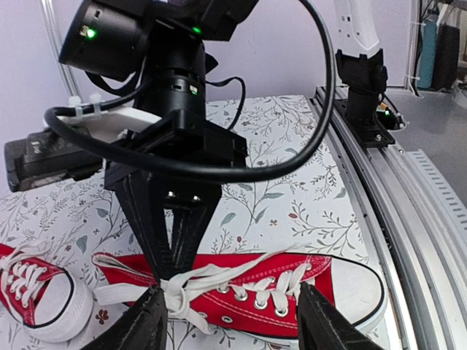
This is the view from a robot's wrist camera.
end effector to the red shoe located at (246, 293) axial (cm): 5.1
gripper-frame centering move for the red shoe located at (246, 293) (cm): right 1.1; down 6.6
